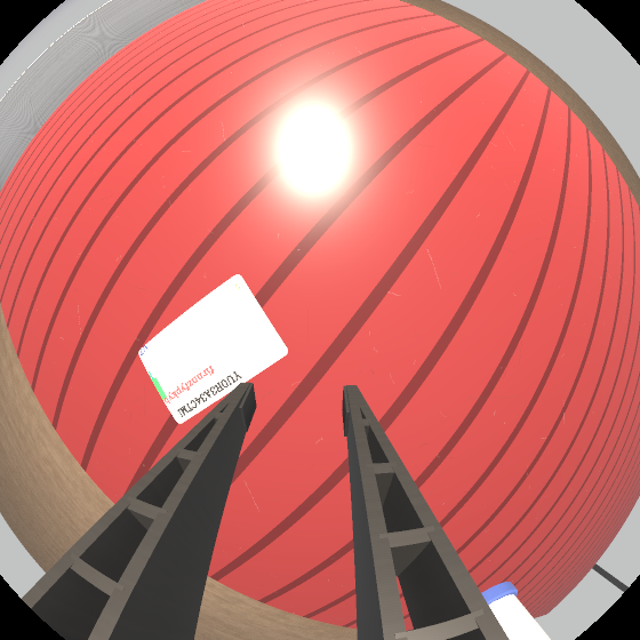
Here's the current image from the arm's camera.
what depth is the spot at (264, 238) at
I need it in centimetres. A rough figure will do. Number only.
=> 14
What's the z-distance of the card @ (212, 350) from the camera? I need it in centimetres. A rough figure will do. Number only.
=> 14
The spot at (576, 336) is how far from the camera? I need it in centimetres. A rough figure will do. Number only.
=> 14
